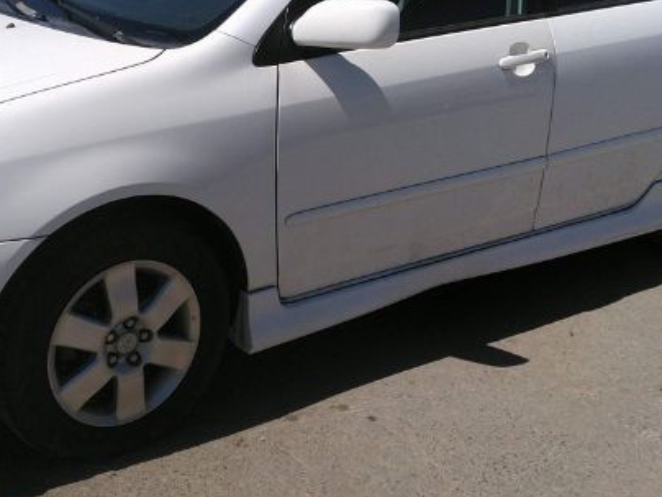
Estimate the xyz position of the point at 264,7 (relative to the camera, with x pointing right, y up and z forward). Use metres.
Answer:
(-0.20, 0.72, 3.11)

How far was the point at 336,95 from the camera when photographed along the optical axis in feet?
10.5

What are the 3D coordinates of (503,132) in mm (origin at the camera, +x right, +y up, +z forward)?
(594, 406, 3720)

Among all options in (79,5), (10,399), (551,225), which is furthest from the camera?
(551,225)

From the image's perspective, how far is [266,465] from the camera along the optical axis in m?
3.12

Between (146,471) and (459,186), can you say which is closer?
(146,471)

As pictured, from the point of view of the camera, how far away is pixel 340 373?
371 cm

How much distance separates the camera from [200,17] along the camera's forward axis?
3.16 metres

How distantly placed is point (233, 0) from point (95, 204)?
855mm

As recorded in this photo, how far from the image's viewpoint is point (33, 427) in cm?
284

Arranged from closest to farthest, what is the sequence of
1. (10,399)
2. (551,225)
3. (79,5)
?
(10,399)
(79,5)
(551,225)

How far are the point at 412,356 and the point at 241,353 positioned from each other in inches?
24.1

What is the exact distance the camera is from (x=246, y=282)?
3183 millimetres

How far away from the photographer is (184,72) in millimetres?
2925

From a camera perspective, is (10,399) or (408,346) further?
(408,346)

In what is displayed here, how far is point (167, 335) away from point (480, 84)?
4.53 ft

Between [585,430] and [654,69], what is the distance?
154cm

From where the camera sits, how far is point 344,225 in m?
3.36

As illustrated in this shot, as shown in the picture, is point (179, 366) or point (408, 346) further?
point (408, 346)

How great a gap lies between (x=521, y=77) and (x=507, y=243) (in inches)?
24.4

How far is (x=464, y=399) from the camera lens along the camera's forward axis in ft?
11.8

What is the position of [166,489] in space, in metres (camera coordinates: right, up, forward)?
(-0.46, -0.68, 2.97)

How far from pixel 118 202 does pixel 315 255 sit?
75cm
